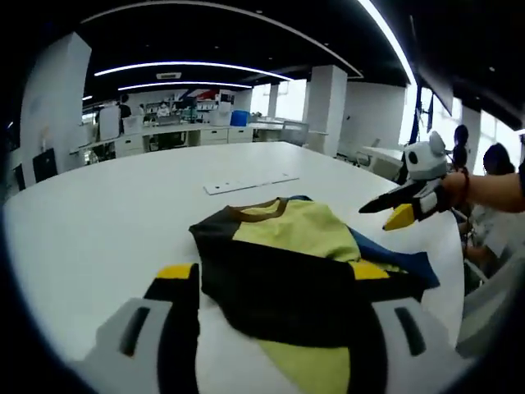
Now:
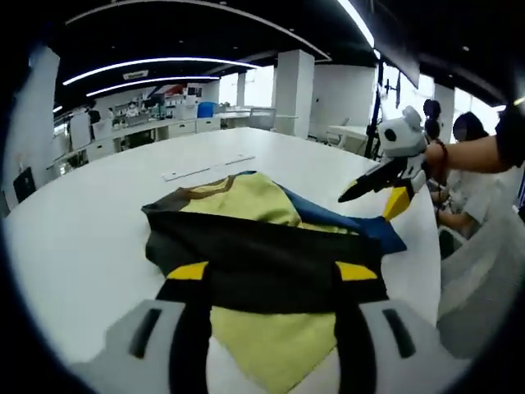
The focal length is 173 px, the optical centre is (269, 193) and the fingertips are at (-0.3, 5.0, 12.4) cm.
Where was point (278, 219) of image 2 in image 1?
[343, 257]
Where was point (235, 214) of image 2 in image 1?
[300, 249]
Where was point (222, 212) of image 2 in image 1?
[282, 243]
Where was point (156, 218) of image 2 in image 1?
[209, 245]
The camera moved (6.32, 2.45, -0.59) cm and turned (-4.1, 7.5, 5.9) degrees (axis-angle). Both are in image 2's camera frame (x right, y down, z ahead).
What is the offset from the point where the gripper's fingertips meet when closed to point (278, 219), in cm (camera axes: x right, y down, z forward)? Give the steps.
Same point in image 1: (343, 257)
Lens distortion: too large to triangulate
Depth ~ 21.5 cm
Right of the camera = (x - centre x) * depth / focal length = (278 - 269) * 21.5 / 173 = 1.1 cm
Down from the camera = (y - centre y) * depth / focal length = (219 - 193) * 21.5 / 173 = 3.2 cm
Offset = (right, down, depth) - fingertips = (1.1, 3.2, 21.5) - (-0.3, 5.0, 12.4) = (1.4, -1.8, 9.1) cm
Between the fingers? no
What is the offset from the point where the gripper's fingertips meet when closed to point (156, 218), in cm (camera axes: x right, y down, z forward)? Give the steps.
Same point in image 1: (209, 245)
Lens distortion: too large to triangulate
Depth ~ 20.7 cm
Right of the camera ~ -16.2 cm
Down from the camera ~ 3.6 cm
Offset = (right, down, depth) - fingertips = (-16.2, 3.6, 20.7) - (-0.3, 5.0, 12.4) = (-15.9, -1.4, 8.3) cm
Between the fingers? no
